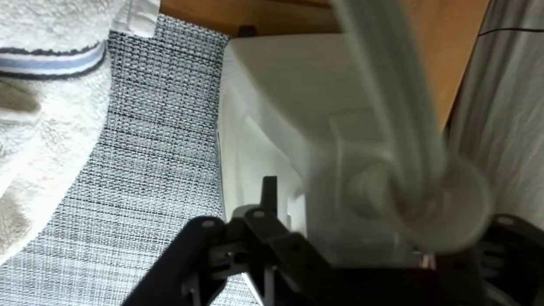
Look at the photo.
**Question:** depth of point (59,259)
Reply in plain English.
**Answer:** Around 243 millimeters.

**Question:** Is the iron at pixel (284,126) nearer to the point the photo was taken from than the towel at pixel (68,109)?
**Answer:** Yes.

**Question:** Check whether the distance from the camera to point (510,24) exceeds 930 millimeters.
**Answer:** No.

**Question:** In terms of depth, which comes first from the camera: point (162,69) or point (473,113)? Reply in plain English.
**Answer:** Closer: point (162,69)

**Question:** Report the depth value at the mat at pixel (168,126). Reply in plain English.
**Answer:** Depth: 202 millimeters.

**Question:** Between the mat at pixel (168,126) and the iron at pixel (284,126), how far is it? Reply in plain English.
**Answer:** About 106 millimeters, straight-line.

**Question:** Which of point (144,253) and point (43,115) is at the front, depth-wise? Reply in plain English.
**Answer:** Point (43,115).

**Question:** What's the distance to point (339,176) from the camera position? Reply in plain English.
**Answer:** Maybe 111 millimeters.

